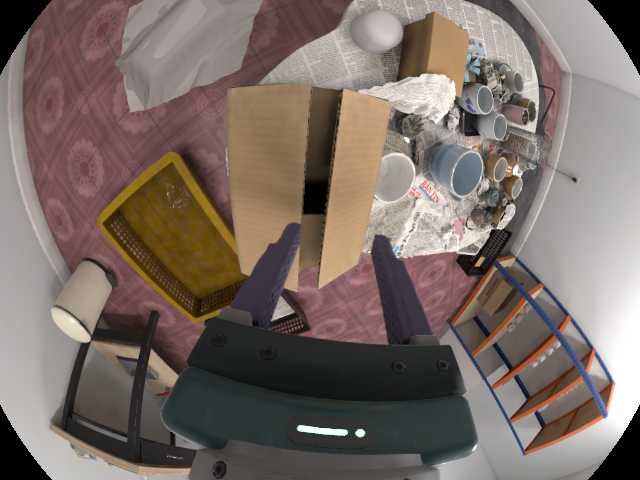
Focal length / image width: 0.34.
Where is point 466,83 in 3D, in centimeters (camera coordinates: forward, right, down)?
(27.2, 28.2, -30.1)

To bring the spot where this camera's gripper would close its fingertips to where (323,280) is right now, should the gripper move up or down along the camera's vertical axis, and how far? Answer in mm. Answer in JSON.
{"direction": "down", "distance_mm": 51}

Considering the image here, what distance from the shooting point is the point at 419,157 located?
358 millimetres

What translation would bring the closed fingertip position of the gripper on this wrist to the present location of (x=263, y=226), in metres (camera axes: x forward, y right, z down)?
(0.053, -0.072, -0.013)

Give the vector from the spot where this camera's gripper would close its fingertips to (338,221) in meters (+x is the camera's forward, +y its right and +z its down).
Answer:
(0.057, 0.006, -0.018)

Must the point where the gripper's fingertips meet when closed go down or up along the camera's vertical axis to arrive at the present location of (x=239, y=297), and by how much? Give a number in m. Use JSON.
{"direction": "down", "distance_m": 0.025}

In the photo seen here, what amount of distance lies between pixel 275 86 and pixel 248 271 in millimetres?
214

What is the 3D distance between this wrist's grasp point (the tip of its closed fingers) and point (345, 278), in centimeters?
99.0

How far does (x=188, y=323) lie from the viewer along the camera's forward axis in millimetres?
1071

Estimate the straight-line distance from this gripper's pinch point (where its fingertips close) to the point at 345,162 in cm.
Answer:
7.3

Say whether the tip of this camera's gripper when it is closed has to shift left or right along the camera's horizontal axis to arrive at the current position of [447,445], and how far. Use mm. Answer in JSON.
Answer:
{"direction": "right", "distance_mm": 16}

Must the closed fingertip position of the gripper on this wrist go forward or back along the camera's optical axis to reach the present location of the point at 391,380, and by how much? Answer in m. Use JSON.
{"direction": "back", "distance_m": 0.120}

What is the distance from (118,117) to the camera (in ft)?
1.427

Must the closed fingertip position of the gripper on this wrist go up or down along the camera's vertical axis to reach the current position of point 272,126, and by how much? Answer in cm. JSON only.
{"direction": "up", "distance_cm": 9.4}

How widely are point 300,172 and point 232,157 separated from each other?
72 mm

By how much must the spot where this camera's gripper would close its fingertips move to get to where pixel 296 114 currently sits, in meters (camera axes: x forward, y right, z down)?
(-0.016, -0.032, -0.099)

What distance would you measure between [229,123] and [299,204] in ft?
0.340

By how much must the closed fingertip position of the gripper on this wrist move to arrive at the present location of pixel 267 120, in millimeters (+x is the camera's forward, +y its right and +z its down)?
(-7, -58, -100)

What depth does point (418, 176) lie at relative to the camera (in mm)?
406

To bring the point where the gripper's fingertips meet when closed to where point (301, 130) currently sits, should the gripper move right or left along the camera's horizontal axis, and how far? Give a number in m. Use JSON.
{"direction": "left", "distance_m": 0.028}
